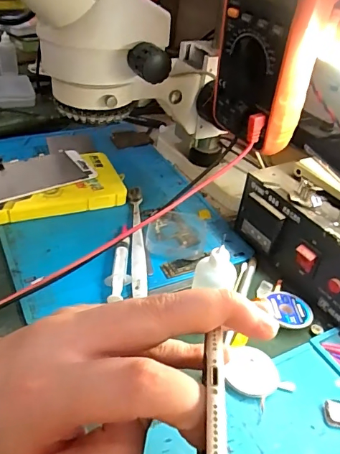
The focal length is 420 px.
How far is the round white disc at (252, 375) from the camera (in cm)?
33.4
